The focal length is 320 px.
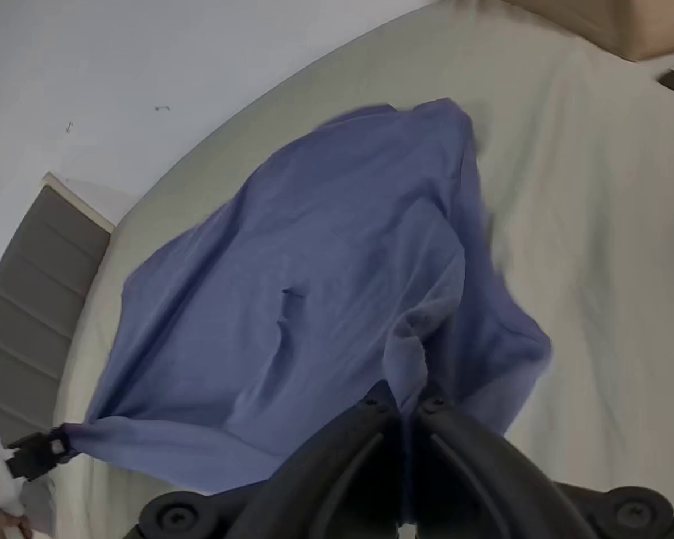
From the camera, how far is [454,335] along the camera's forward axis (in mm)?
187

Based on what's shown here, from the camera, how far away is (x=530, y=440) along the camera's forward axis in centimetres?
13.9

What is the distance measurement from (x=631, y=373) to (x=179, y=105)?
3.622ft

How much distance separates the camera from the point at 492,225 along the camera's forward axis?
0.715 ft

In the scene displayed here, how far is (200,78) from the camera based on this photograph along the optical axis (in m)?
0.77

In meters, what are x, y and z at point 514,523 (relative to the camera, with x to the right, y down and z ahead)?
(0.029, 0.048, 0.041)

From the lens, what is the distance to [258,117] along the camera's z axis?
686 millimetres

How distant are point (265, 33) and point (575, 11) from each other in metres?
0.72

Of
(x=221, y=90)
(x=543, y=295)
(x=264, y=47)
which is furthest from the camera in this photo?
(x=221, y=90)

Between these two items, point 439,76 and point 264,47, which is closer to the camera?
point 439,76

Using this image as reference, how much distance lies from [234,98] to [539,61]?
0.81 metres

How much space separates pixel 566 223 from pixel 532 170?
0.200ft

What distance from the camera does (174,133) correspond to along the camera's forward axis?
0.90 metres

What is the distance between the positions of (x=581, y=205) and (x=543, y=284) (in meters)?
0.07

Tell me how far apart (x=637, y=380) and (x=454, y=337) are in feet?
0.38

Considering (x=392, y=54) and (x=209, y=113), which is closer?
(x=392, y=54)

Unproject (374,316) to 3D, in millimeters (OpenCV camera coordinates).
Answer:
(26, 33, 226)

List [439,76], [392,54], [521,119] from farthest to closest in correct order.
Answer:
[392,54], [439,76], [521,119]

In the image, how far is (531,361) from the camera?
0.16 metres

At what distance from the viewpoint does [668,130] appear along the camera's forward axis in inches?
6.08

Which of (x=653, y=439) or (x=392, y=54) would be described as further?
(x=392, y=54)

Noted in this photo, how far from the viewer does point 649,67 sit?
0.19 meters

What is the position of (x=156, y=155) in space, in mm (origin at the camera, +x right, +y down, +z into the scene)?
(-626, -365, 958)
